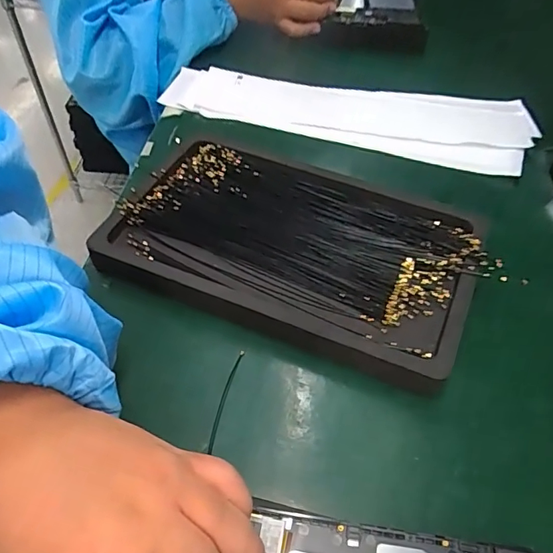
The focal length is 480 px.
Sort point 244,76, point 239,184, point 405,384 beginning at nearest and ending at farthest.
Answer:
point 405,384 → point 239,184 → point 244,76

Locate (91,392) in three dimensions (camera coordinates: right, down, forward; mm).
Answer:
(-81, 51, 202)

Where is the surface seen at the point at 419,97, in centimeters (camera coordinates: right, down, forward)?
(13.9, -17.0, 50.3)

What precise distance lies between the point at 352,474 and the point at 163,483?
0.119m

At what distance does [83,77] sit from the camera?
1.947 feet

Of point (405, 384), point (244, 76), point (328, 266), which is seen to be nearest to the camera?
point (405, 384)

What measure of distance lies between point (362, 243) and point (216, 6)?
1.171 ft

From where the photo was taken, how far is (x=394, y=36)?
1.879 feet

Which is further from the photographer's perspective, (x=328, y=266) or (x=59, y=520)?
(x=328, y=266)

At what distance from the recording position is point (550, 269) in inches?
14.04

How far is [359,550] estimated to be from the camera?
19.7 cm

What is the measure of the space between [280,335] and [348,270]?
6.9cm

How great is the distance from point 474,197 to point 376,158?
0.304 feet

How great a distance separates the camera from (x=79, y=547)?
14.2cm

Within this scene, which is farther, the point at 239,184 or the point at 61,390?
the point at 239,184

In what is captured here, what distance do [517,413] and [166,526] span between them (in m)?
0.209

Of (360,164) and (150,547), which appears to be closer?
(150,547)

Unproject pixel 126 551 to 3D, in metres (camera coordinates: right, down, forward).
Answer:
(-0.050, 0.092, 0.147)

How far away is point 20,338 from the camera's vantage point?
0.170 metres

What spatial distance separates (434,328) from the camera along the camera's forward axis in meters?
0.300

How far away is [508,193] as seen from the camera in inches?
15.96

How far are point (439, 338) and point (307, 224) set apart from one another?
12.8 cm

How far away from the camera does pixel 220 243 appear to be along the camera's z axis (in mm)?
344
